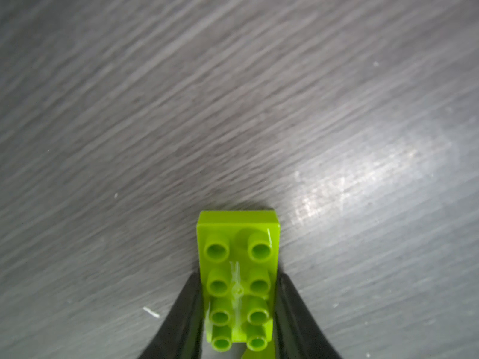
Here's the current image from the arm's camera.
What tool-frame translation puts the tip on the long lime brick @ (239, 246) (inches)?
0.1 right; 1.2 up; 0.2 back

